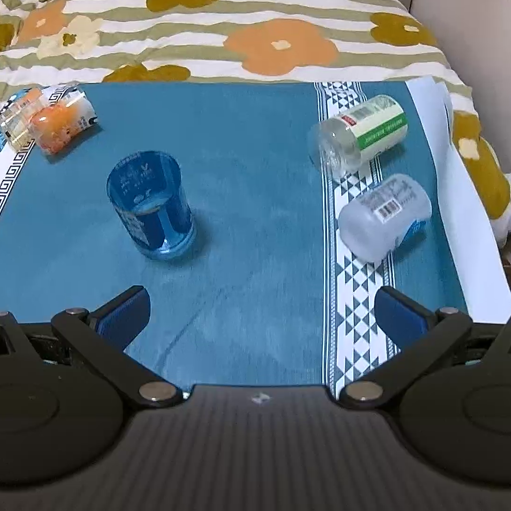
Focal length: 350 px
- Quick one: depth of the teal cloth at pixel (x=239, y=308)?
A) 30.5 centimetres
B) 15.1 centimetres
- A
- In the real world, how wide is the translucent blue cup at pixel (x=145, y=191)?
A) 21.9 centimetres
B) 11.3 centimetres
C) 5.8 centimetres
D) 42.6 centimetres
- C
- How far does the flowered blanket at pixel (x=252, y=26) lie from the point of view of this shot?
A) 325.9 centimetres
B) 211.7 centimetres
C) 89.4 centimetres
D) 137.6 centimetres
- C
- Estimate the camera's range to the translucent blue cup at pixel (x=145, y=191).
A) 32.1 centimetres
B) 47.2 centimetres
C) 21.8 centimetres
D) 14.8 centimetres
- A
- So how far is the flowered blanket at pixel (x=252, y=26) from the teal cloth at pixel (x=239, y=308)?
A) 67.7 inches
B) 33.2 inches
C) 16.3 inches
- B
